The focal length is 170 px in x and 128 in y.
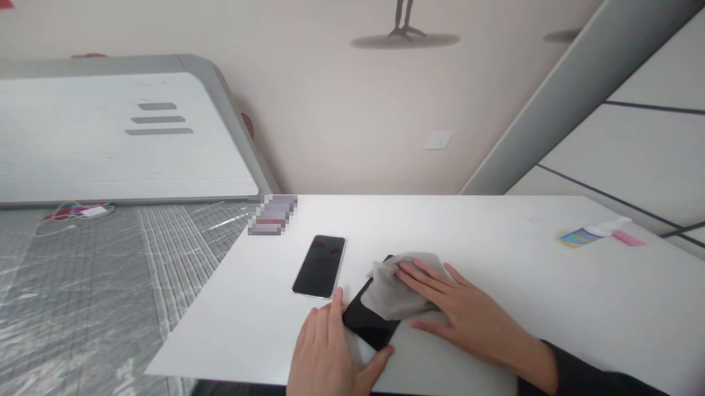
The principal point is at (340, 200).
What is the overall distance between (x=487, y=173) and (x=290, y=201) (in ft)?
2.85

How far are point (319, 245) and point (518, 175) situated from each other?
0.87 meters

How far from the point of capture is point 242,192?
2.398 feet

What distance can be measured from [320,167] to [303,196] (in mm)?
356

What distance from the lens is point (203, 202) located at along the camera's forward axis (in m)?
0.80

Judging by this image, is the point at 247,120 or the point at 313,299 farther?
the point at 247,120

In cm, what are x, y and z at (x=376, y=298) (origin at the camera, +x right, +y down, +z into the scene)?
(5.5, 20.0, 27.0)

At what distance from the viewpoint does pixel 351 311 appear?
278 mm

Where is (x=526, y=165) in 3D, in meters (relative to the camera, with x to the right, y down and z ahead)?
(0.706, -0.180, 0.667)

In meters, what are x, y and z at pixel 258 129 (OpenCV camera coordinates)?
(-0.328, -0.377, 0.693)

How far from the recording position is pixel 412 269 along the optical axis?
29.9 centimetres

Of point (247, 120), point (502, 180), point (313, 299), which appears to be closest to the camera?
point (313, 299)

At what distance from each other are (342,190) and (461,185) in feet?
1.96

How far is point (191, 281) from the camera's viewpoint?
19.44 inches

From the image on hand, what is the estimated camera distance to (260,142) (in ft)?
2.36

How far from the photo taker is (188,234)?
25.32 inches

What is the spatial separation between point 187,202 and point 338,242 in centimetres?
81.6

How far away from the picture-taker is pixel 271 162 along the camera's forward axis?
29.91 inches

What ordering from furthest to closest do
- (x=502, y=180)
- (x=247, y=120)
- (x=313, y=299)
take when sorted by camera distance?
(x=502, y=180) > (x=247, y=120) > (x=313, y=299)

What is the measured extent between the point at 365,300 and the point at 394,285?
5.4 cm

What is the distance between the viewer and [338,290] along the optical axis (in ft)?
0.85
